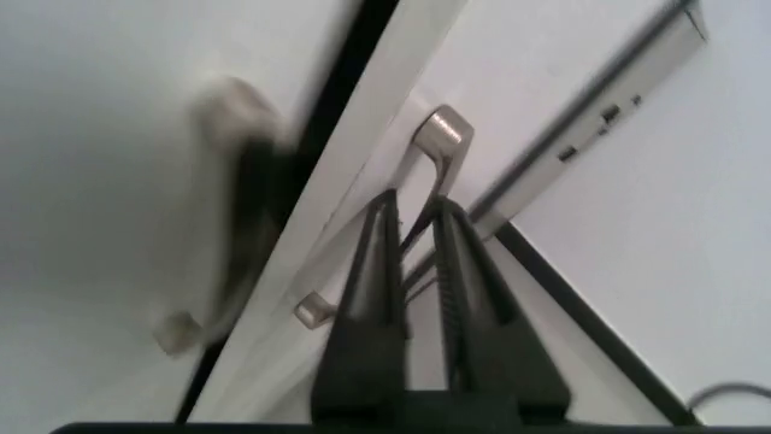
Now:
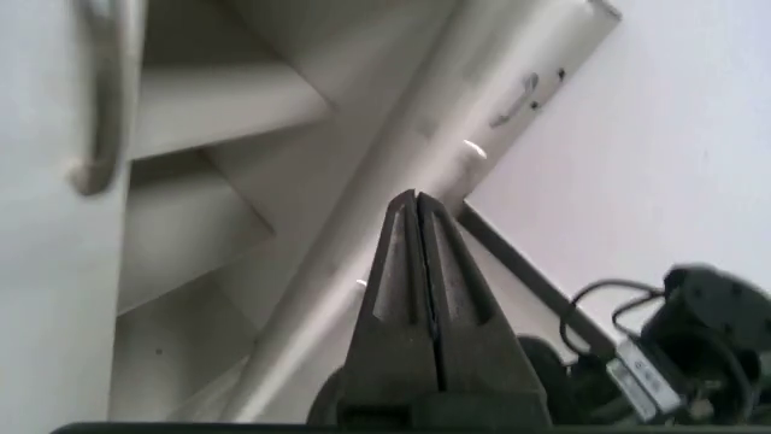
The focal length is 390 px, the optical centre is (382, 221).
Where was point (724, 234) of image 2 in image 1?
out of view
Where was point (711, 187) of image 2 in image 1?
out of view
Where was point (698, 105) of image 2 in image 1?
out of view
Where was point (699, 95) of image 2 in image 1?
out of view
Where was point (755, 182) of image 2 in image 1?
out of view
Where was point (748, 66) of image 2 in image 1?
out of view
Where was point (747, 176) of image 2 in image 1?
out of view
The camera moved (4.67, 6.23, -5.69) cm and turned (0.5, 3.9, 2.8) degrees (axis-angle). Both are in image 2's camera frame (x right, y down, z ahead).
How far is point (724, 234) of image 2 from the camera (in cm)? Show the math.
Match in image 1: out of view, so can't triangulate
Depth ≈ 89.6 cm
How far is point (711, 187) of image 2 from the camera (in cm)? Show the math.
Match in image 1: out of view, so can't triangulate
Depth ≈ 89.9 cm
